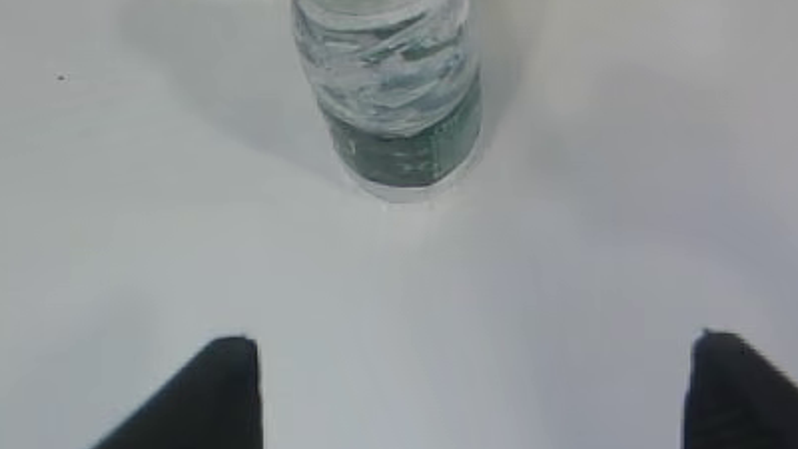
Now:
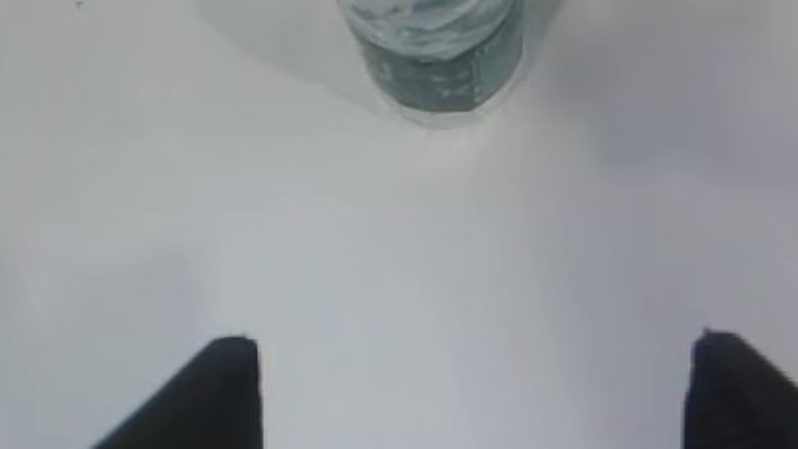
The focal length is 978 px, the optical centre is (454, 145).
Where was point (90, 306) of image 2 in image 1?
[57, 369]
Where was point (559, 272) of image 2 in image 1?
[511, 341]
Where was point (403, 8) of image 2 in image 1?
[370, 88]
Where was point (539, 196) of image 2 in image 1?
[494, 268]
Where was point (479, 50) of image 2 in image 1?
[438, 129]
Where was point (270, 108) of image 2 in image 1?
[240, 181]
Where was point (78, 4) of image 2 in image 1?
[60, 79]
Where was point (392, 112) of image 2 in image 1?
[355, 186]
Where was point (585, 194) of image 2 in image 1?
[537, 267]
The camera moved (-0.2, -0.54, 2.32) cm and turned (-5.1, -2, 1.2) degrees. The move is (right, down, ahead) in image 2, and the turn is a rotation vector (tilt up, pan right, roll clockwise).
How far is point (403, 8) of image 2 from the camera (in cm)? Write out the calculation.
Same point in image 1: (370, 88)
Lens distortion: small
Without the rotation = (370, 88) rotated by (5.1, 2, -1.2) degrees = (402, 2)
Disparity in y = 2 − 8 = -6 px, too small to triangulate
Depth ≈ 27.1 cm
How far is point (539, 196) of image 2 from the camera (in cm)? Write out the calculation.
Same point in image 1: (494, 268)
Lens distortion: small
Without the rotation = (494, 268) rotated by (5.1, 2, -1.2) degrees = (530, 179)
Disparity in y = 179 − 196 = -17 px
Pixels from centre = 179 − 145 = 34 px
Depth = (focal length × move down − pixels from centre × move ahead) ÷ disparity = (978 × (-0.54) − 34 × 2.32) ÷ (-17) = (-528.12 − 78.88) ÷ (-17) = -607 ÷ (-17) = 35.7 cm
